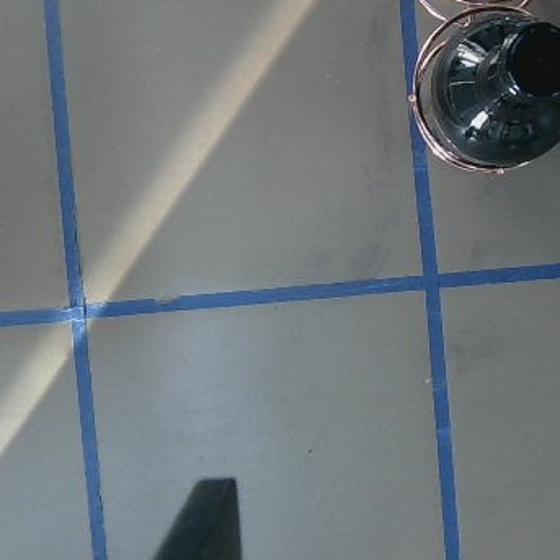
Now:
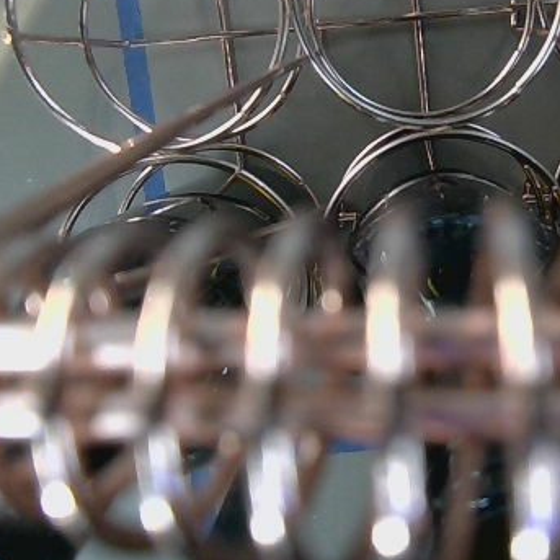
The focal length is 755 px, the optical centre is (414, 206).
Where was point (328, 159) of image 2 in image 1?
hidden
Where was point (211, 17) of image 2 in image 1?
out of view
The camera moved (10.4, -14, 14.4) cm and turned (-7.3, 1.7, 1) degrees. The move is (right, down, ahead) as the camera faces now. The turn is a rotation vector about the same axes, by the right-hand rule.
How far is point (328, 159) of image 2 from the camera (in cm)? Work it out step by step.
In image 1: hidden, so can't triangulate
Depth: about 35.0 cm
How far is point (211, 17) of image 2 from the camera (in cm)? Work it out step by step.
In image 1: out of view, so can't triangulate
Depth: about 34.0 cm
